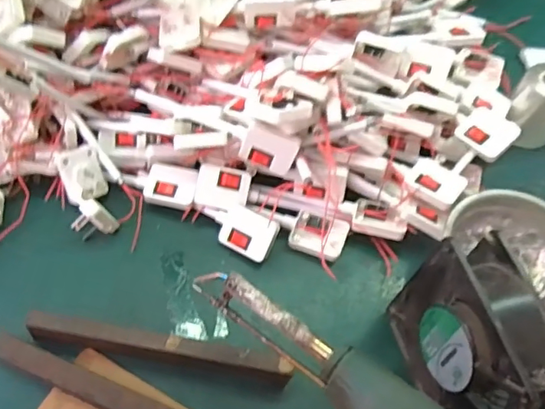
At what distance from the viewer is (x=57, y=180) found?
1.524 ft

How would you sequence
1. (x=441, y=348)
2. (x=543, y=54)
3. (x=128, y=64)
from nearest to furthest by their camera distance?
(x=441, y=348), (x=128, y=64), (x=543, y=54)

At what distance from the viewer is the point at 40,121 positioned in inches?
19.41

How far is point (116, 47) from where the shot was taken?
1.617ft

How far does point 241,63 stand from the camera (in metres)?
0.519

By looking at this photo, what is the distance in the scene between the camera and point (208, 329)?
420mm

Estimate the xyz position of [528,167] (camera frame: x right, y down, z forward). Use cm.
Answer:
(26.9, -3.5, 61.7)

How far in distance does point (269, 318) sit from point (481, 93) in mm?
407

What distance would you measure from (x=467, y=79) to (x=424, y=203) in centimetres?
19.3

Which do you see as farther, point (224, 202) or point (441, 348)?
point (224, 202)

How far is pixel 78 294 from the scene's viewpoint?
42.3 cm

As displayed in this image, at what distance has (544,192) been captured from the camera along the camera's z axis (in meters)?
0.586

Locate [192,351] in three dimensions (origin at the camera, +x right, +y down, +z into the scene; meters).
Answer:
(-0.060, 0.112, 0.378)

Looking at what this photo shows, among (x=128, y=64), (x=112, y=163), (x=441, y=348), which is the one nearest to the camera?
(x=441, y=348)

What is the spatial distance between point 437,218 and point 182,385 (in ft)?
0.887

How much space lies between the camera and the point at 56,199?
0.458 meters

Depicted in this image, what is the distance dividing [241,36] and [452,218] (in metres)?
0.258

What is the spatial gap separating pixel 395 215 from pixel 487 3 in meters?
0.460

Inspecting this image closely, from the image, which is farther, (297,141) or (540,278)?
(540,278)

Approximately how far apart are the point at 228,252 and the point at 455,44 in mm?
358

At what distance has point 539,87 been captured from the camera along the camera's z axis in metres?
0.595

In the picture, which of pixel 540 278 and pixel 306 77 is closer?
pixel 306 77

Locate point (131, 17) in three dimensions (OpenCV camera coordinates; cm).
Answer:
(-14.2, -18.3, 52.2)
